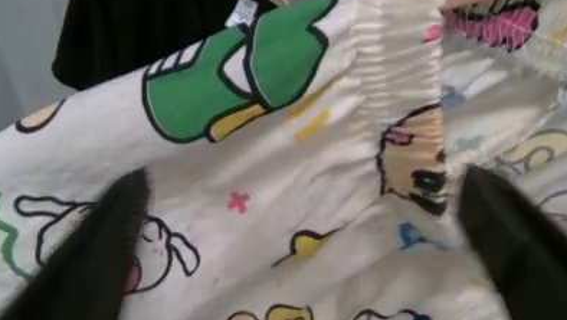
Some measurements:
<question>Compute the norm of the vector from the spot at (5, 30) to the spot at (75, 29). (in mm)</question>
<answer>roughly 639 millimetres</answer>
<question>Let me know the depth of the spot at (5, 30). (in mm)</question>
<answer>Somewhere near 1079 millimetres.</answer>
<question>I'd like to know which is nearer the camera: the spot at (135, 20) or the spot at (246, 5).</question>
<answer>The spot at (246, 5), it seems.</answer>
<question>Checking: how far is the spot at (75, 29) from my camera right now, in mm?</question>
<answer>586 millimetres from the camera.</answer>
